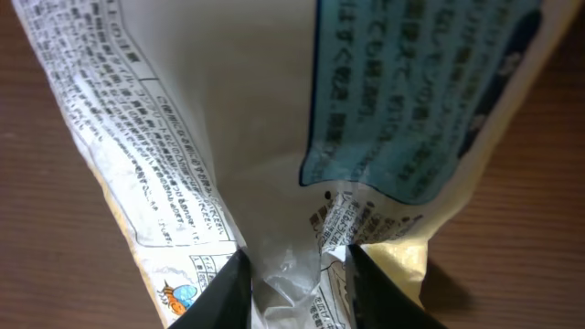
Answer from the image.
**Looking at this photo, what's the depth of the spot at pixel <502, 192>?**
About 11.3 cm.

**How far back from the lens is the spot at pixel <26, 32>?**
About 9.5 cm.

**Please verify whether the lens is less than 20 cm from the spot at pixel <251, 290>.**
Yep.

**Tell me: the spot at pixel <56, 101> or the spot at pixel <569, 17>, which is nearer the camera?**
The spot at pixel <569, 17>.

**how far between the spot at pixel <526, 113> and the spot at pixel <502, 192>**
About 3.1 cm.

